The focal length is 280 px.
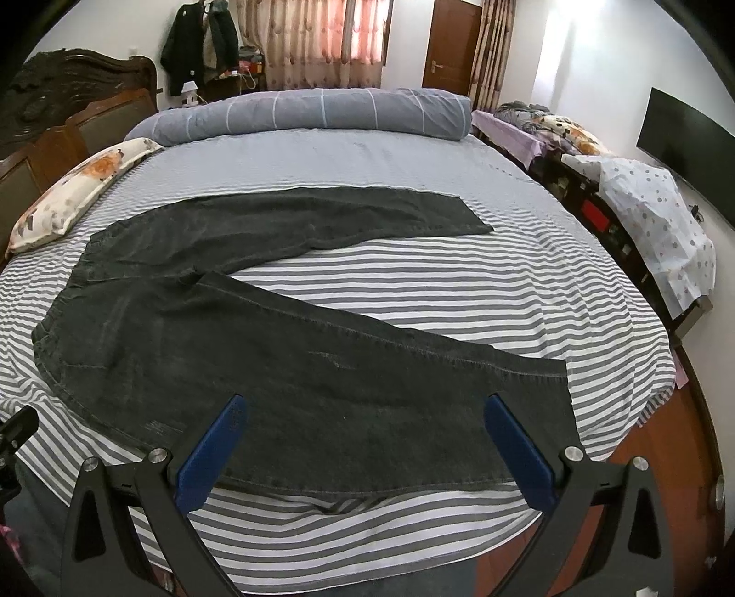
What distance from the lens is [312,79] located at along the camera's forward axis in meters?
2.361

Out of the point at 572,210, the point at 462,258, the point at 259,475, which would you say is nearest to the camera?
the point at 259,475

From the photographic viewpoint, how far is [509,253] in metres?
0.444

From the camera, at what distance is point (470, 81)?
2.404 m

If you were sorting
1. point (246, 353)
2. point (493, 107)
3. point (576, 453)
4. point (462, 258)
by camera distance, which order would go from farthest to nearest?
point (493, 107) > point (462, 258) > point (246, 353) > point (576, 453)

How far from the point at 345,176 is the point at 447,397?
0.510 metres

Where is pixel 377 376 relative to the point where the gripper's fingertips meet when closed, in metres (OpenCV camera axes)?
(0.011, 0.027, 0.146)

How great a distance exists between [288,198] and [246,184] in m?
0.149

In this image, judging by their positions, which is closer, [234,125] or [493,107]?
[234,125]

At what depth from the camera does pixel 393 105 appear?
0.875 meters

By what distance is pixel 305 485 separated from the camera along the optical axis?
0.208 meters

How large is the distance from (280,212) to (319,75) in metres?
3.162

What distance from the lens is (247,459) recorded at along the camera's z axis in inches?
8.42

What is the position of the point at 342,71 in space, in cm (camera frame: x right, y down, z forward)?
(-25.4, -268.9, 230.7)

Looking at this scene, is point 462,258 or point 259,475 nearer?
point 259,475

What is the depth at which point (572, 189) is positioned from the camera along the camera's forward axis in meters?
1.381

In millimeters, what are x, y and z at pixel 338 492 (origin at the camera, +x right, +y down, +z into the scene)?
(-22, 154, 206)

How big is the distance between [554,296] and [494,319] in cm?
15.2

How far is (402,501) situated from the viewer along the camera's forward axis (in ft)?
0.641

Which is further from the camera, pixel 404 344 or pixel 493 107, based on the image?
pixel 493 107

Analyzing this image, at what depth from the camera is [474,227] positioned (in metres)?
0.480

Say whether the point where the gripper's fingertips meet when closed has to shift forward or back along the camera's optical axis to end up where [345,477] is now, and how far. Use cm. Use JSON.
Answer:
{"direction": "forward", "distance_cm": 8.6}

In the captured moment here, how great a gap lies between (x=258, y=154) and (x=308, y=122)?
35.1cm

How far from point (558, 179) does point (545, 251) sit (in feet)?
5.404

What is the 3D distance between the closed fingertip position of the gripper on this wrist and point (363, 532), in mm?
143

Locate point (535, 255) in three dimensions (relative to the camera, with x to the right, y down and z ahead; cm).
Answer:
(32.3, -10.8, 45.7)

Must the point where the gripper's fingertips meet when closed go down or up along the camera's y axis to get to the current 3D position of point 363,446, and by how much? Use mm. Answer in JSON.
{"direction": "down", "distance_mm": 84}
